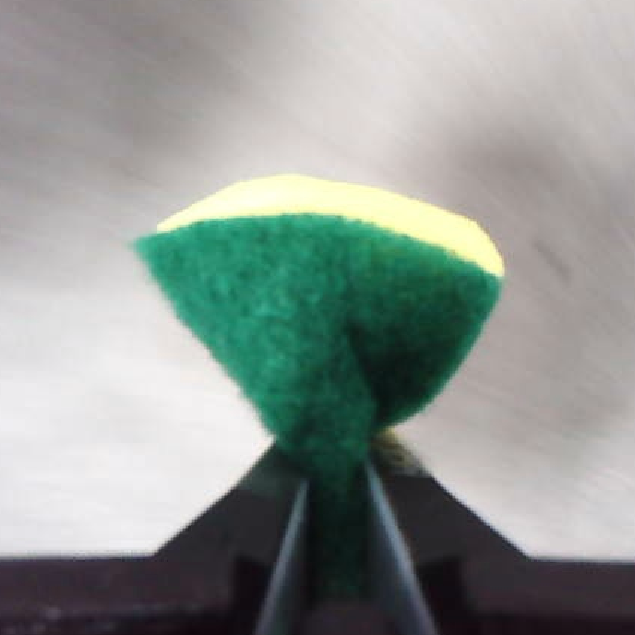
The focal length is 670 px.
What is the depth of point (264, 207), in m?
0.109
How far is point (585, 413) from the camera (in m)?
0.188
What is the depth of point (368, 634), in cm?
7.4
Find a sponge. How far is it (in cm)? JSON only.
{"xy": [342, 298], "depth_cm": 10.1}
